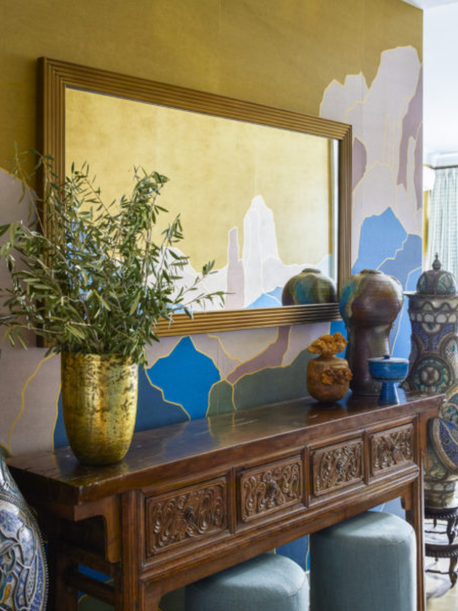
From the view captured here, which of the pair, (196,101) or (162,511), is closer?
(162,511)

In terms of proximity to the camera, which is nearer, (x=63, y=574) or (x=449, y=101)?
(x=63, y=574)

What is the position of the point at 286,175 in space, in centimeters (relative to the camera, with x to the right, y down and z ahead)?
(23, -52, 291)

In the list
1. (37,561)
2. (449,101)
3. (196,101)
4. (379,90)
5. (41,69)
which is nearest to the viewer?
(37,561)

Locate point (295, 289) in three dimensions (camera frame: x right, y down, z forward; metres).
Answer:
(0.27, -0.06, 2.97)

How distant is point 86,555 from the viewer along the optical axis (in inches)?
77.3

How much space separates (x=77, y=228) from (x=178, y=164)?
664mm

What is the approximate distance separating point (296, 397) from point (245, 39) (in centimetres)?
143

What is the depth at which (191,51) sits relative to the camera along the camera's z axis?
2526mm

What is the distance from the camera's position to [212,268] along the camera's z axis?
8.45 ft

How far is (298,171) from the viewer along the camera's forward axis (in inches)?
117

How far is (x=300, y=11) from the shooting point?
2.97 metres

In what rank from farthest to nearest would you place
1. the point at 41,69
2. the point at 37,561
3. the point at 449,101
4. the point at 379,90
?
the point at 449,101
the point at 379,90
the point at 41,69
the point at 37,561

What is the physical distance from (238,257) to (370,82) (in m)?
1.27

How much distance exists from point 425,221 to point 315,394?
780 centimetres

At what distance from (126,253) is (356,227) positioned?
169 cm

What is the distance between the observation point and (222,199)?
2.62 meters

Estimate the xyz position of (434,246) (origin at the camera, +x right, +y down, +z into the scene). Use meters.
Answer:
(2.77, -0.80, 9.90)

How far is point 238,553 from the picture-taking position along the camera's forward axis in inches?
86.2

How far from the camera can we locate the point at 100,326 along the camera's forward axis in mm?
1833

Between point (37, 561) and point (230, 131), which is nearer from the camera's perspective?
point (37, 561)

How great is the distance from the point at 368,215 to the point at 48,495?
6.95 feet

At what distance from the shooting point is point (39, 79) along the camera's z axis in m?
2.06
